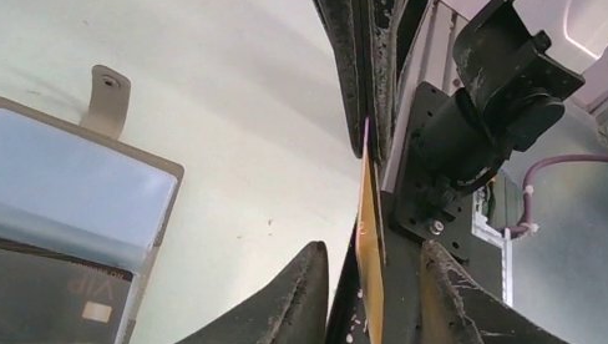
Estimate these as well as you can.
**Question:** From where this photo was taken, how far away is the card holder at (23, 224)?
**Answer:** around 26.9 cm

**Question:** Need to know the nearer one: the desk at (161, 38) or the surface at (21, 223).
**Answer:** the surface at (21, 223)

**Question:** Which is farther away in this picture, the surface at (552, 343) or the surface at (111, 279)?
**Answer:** the surface at (111, 279)

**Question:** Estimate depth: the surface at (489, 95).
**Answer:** around 36.9 cm

